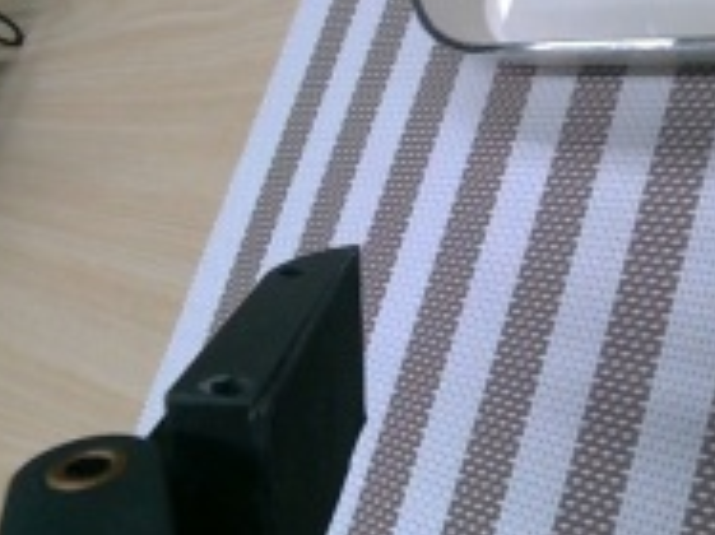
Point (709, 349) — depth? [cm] 13.3 cm
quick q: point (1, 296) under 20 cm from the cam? No
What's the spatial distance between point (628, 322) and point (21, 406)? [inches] 8.0 in
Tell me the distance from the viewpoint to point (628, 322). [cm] 14.5 cm
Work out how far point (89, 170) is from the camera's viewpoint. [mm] 302 mm
